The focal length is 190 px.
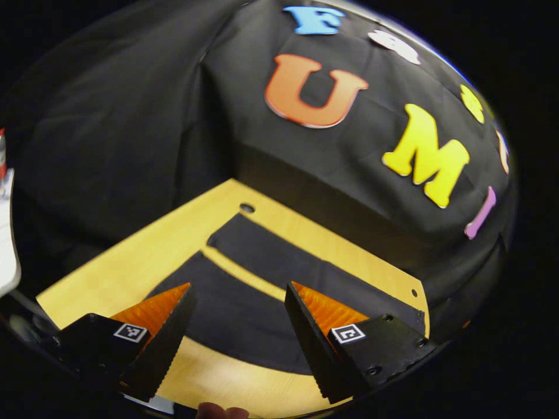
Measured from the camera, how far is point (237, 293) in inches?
11.56

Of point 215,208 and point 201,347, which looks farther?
point 215,208

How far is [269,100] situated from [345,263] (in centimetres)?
63.6

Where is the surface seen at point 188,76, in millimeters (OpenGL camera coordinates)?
(-293, 559, -449)

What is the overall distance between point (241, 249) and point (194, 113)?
58.8cm

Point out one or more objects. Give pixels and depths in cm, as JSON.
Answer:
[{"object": "light wooden table", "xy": [131, 273], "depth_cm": 22.0}, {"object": "jeans", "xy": [247, 297], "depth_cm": 29.7}]

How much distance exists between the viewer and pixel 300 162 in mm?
599

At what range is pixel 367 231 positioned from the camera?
2.152 ft

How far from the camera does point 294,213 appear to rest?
2.224 ft

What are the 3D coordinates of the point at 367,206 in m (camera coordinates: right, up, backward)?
(0.314, 0.014, -0.609)

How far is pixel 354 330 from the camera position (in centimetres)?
6.8

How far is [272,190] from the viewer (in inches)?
26.71

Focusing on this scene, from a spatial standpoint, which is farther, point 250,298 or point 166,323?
point 250,298

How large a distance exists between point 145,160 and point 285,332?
27.71 inches

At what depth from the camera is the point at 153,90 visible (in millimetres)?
385

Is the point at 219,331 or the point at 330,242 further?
the point at 330,242

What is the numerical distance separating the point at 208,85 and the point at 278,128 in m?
0.33

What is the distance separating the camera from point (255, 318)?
26.3 centimetres
